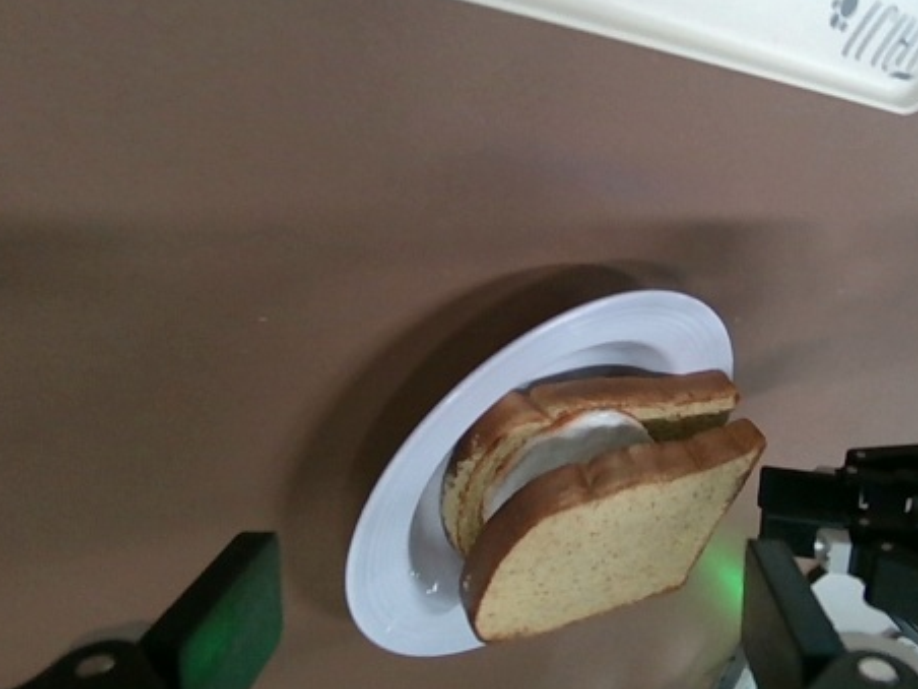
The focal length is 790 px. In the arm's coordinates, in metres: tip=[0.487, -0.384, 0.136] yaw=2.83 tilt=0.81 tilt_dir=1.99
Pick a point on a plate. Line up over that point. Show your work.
Plate: at (392, 582)
Where the gripper would land: (273, 258)
Offset right in the picture ≈ 0.003 m
Offset up in the picture ≈ -0.161 m
Picture right, in the arm's axes = (cos(yaw), sin(yaw)) = (cos(2.83), sin(2.83)) = (-0.952, 0.307)
Picture up, in the arm's axes = (-sin(yaw), cos(yaw)) = (-0.307, -0.952)
Move = offset right · picture right + offset up · picture up = 0.003 · (-0.952, 0.307) + (-0.161) · (-0.307, -0.952) = (0.047, 0.154) m
Goal = tip + move = (0.487, -0.384) + (0.047, 0.154) = (0.534, -0.230) m
Distance to move = √(0.047² + 0.154²) = 0.161 m
Lined up to begin with (within 0.02 m)? 0.161 ≥ 0.02, so no
